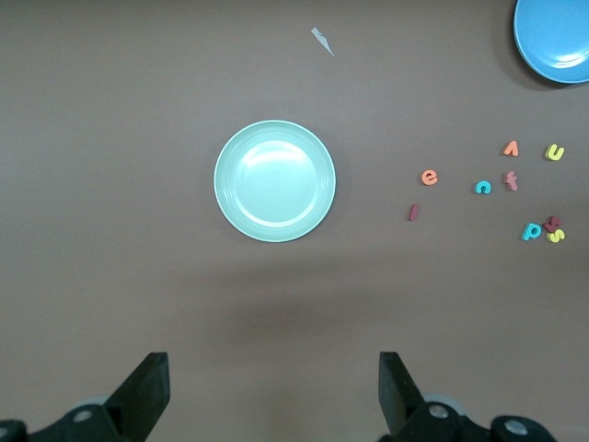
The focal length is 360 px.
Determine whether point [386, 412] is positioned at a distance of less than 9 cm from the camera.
no
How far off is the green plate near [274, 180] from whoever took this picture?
59.9 cm
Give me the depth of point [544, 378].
65.7 cm
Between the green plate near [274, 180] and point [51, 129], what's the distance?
38.2 cm
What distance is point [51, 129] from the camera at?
58.9 cm
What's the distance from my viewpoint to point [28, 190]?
60.0 cm
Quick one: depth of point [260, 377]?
64.7 cm
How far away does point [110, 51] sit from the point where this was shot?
57.5 cm
